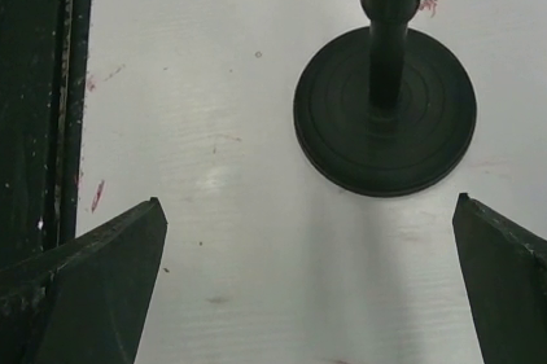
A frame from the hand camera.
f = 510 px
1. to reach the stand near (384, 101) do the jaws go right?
Yes.
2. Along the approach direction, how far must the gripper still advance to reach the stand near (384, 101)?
12.7 cm.
